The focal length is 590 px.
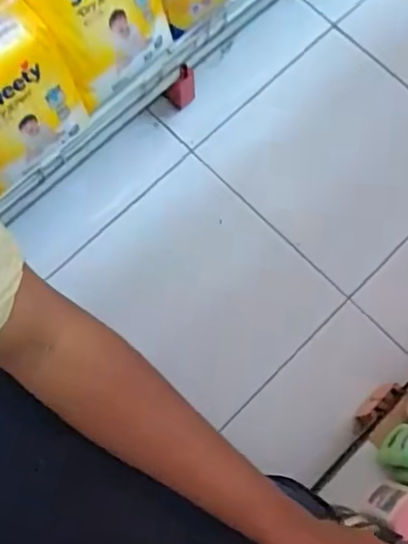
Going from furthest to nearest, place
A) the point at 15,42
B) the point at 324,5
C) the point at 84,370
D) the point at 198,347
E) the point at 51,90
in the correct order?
the point at 324,5, the point at 198,347, the point at 51,90, the point at 15,42, the point at 84,370

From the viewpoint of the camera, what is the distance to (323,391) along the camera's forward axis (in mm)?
1004

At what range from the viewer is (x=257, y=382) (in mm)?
1005

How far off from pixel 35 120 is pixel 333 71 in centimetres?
60.3

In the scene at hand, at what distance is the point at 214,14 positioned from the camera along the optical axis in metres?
0.939

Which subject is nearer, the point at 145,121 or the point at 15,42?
the point at 15,42

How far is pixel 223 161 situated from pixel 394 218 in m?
0.333

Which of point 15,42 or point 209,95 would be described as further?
point 209,95

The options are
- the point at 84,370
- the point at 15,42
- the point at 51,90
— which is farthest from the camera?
the point at 51,90

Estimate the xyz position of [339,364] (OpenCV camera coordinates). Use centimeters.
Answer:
(23.6, 16.1, 100.8)

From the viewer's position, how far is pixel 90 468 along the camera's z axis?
0.478 meters

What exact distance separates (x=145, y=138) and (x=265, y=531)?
0.790 metres

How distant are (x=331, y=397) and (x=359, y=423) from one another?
0.062m

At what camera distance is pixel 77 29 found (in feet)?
2.637

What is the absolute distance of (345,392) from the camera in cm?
99.5

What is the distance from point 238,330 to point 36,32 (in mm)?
561

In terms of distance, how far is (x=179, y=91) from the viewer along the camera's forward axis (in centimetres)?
102.9

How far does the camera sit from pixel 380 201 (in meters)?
1.089

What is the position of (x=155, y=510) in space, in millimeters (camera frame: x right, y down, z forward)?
(-39, 193, 474)

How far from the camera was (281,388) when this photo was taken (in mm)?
1005

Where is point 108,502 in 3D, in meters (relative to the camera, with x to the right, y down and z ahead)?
(-0.076, 0.186, 0.474)

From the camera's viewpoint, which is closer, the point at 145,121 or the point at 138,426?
the point at 138,426

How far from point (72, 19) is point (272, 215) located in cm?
46.8
